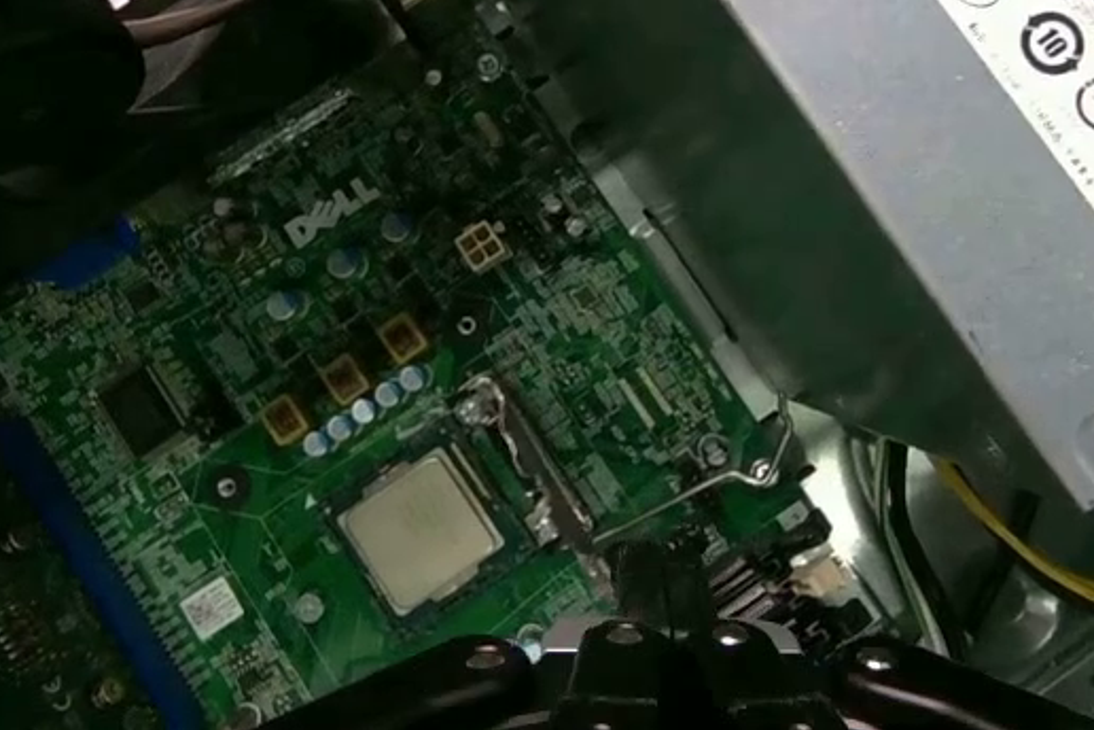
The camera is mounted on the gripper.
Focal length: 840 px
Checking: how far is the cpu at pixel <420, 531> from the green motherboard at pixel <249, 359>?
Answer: 2.5 inches
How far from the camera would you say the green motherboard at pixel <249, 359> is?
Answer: 8.7 inches
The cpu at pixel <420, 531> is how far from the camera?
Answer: 8.3 inches
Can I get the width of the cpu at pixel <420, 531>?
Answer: 1.3 inches
